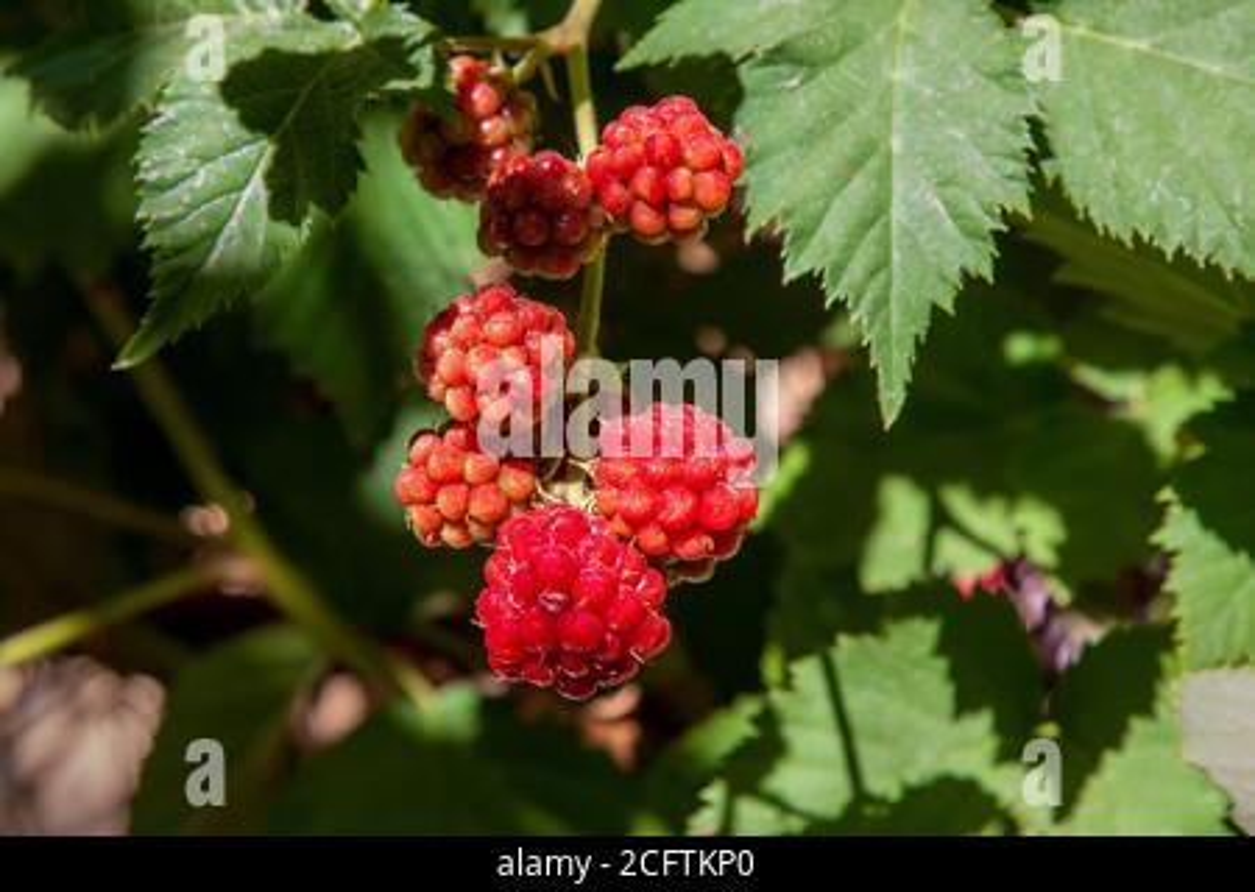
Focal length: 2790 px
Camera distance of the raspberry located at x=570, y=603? 11.0 inches.
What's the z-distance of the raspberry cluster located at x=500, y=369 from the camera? 11.1 inches.
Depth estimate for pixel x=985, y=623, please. 14.2 inches.
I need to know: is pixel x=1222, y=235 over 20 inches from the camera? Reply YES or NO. NO.
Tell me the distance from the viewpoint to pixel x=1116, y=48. 12.2 inches.
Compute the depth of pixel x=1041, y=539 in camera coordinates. 14.7 inches.
